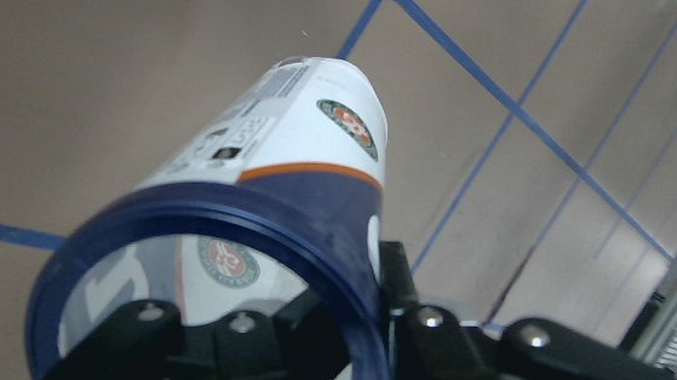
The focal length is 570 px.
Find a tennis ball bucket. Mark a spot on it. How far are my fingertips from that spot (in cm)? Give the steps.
Where the fingertips would meet: at (369, 271), depth ≈ 15.9 cm
Tennis ball bucket: at (260, 213), depth ≈ 11.3 cm
Ahead = object depth - fingertip depth = 11.3 - 15.9 = -4.6 cm
Right of the fingertips ≈ -2.5 cm
Down from the fingertips ≈ -2.3 cm
Straight-line distance = √(ahead² + right² + down²) = √((-4.6)² + (-2.5)² + (-2.3)²) = 5.7 cm
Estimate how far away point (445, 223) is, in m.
0.578
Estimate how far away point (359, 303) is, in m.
0.115
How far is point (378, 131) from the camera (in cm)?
20.7
